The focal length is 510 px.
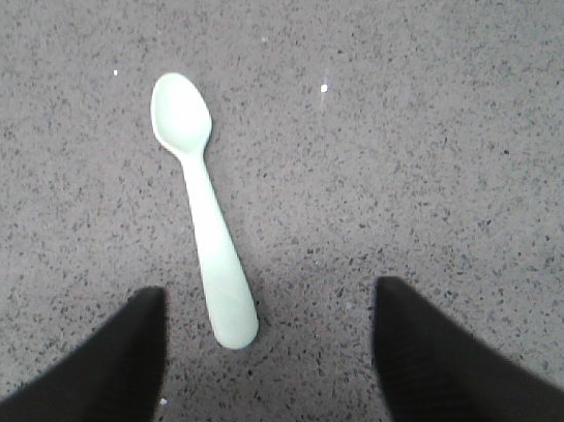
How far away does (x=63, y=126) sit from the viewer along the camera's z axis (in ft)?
0.99

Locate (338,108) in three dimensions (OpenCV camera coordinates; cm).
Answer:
(3.5, -6.4, 31.6)

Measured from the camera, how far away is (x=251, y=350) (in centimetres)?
25.5

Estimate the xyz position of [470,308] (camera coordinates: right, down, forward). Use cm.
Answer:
(9.6, 5.0, 26.8)

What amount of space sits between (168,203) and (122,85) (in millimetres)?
88

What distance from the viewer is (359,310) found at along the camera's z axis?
26.5cm

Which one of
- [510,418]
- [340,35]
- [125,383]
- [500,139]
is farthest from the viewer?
[340,35]

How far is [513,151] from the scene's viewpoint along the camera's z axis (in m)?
0.31

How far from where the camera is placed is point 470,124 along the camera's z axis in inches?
12.38

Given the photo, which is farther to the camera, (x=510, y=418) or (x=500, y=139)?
(x=500, y=139)

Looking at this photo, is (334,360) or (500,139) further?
(500,139)

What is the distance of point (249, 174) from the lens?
295mm

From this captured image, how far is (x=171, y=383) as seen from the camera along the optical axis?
251 mm

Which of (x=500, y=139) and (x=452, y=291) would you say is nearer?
(x=452, y=291)

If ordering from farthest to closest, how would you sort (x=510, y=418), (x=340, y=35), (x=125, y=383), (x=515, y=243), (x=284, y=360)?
1. (x=340, y=35)
2. (x=515, y=243)
3. (x=284, y=360)
4. (x=125, y=383)
5. (x=510, y=418)

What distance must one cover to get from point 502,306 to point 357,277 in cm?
7.4

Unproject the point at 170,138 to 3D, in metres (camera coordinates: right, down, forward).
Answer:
(-0.064, -0.042, 0.289)

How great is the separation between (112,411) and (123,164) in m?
0.23

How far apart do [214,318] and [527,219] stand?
17.8 centimetres

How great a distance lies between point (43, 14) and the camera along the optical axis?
0.34 metres

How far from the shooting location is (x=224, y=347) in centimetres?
25.4

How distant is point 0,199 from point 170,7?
0.547 feet

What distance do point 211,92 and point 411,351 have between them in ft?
0.83
